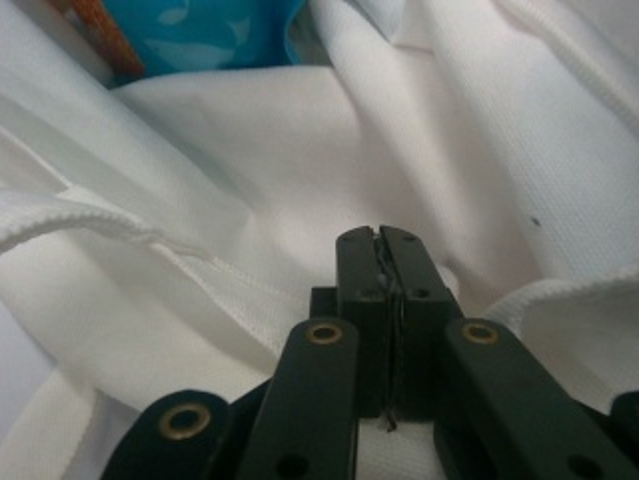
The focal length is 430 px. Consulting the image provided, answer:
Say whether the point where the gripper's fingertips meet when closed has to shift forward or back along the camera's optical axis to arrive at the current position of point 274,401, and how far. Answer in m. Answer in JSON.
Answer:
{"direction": "back", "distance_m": 0.053}

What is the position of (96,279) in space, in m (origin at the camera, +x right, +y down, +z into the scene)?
(-0.070, 0.012, 0.139)

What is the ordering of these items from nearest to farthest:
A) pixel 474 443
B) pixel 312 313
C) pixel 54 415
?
pixel 474 443 < pixel 312 313 < pixel 54 415

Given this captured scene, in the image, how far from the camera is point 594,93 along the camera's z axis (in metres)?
0.102

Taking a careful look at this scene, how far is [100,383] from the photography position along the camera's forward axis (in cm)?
12.6

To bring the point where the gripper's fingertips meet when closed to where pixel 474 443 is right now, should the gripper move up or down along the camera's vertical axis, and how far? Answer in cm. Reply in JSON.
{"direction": "down", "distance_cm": 2.3}

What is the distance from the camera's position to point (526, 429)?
52 mm

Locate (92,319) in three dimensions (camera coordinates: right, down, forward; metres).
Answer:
(-0.070, 0.024, 0.137)

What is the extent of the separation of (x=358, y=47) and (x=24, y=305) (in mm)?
134

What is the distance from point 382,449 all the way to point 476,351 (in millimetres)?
28

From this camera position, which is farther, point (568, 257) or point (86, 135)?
point (86, 135)

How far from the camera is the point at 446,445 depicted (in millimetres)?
73

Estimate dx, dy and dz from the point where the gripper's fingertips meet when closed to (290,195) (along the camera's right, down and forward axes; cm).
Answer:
(-2.3, -2.4, 3.6)

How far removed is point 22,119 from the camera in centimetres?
14.2

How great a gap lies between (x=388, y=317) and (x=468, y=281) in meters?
0.043

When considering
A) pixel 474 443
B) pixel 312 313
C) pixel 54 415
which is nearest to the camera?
pixel 474 443

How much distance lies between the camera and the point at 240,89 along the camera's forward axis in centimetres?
14.8

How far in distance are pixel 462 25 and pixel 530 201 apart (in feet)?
0.215

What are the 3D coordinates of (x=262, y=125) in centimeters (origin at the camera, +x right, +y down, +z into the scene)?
(-1.9, -3.9, 14.9)

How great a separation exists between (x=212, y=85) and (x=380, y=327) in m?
0.110

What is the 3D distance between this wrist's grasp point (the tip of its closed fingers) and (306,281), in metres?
0.031

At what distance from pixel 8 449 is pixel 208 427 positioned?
103 mm

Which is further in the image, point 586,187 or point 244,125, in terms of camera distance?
point 244,125

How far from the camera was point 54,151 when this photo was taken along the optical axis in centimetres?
14.1

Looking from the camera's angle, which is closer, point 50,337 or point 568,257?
point 568,257

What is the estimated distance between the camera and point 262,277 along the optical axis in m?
0.138

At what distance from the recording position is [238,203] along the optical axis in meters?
0.153
